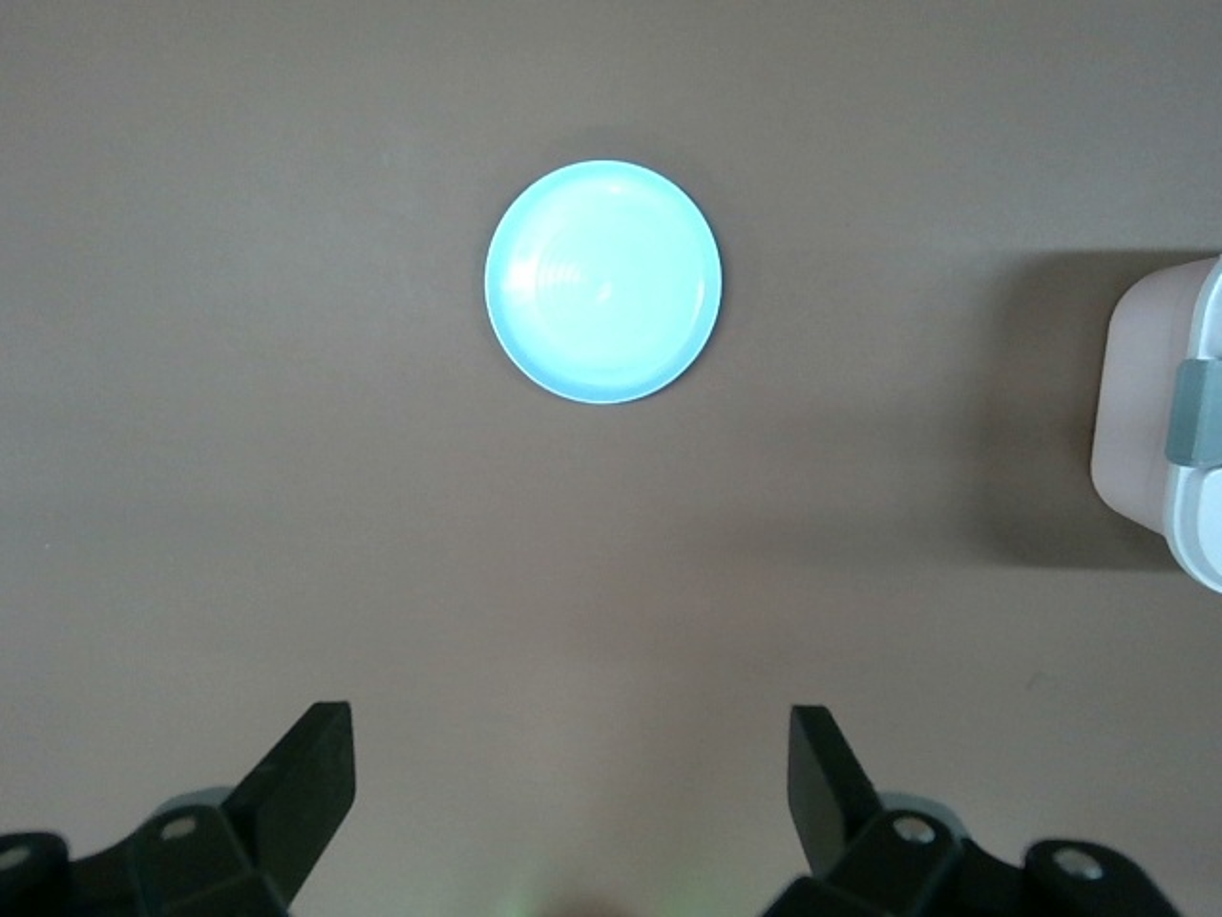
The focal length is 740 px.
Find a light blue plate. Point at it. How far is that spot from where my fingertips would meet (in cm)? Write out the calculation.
Where the fingertips would meet: at (570, 746), depth: about 16.4 cm
Light blue plate: at (604, 266), depth: about 58.7 cm
Forward = object depth - fingertip depth = 58.7 - 16.4 = 42.3 cm
Right of the fingertips: about 0.0 cm
Down from the fingertips: about -22.1 cm
Total distance = sqrt(forward^2 + right^2 + down^2) = sqrt(42.3^2 + 0.0^2 + (-22.1)^2) = 47.7 cm
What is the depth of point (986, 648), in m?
0.638
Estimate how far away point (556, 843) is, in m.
0.692
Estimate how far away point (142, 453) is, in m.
0.639
